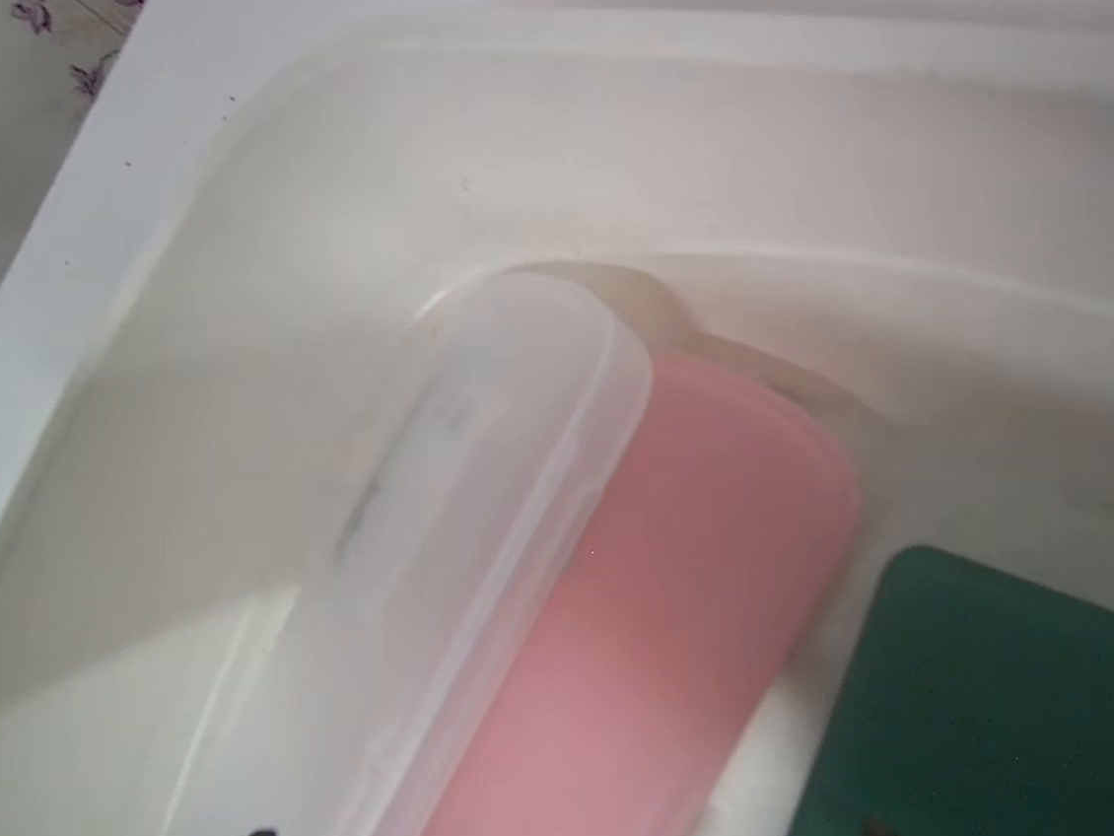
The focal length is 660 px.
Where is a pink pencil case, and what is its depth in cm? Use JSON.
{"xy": [630, 621], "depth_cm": 17.2}
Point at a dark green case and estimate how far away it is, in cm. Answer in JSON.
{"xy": [1042, 775], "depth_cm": 11.6}
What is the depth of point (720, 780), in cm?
15.4
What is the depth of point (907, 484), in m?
0.148
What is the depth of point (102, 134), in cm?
31.8
